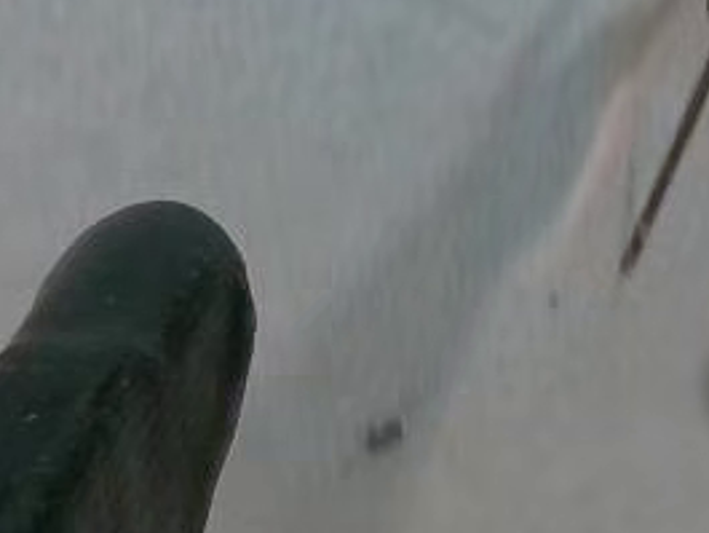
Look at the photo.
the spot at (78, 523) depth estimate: 6.7 centimetres
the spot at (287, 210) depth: 20.3 centimetres
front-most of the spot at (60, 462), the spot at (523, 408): the spot at (60, 462)
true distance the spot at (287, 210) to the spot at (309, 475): 5.0 centimetres
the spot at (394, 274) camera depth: 20.6 centimetres
